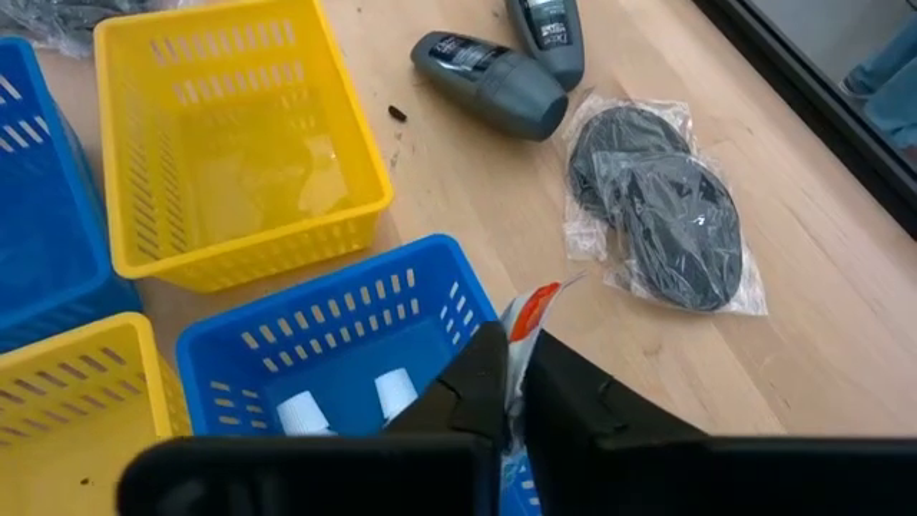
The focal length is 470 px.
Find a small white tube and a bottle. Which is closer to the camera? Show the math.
Small white tube: at (396, 389), depth ≈ 20.1 cm
Bottle: at (492, 78), depth ≈ 26.6 cm
Compare the depths: 20.1 < 26.6
Closer to the camera: small white tube
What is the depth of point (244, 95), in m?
0.283
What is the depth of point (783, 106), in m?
0.334
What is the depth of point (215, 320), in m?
0.173
